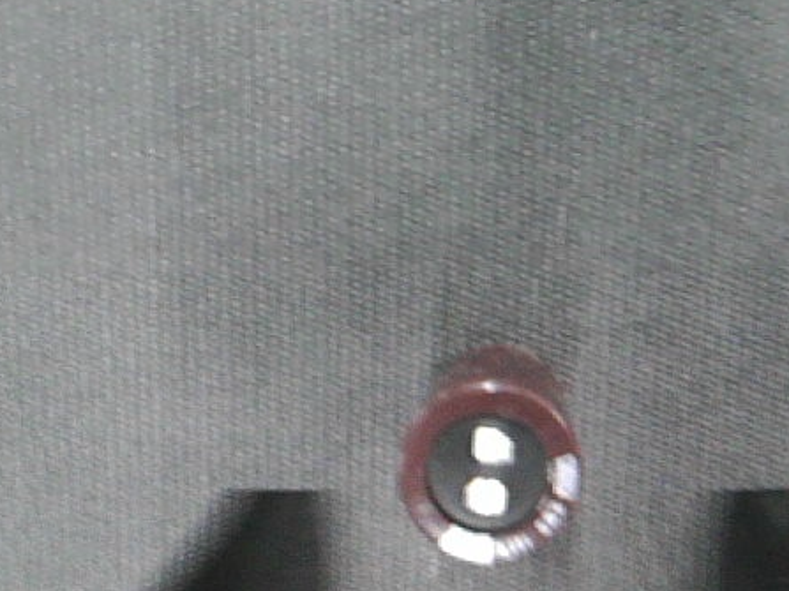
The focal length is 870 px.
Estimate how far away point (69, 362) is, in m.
0.175
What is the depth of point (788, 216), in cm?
17.4
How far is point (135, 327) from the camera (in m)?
0.174
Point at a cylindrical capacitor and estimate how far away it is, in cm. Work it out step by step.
Location: (491, 459)
Edge pixels: (401, 486), (570, 430)
Size in the image = sqrt((570 - 401)**2 + (486 - 430)**2) = 178 px
Real size ~ 2.8 cm
Distance = focal length * real size / size in the image = 870 * 2.8 / 178 = 13.7 cm
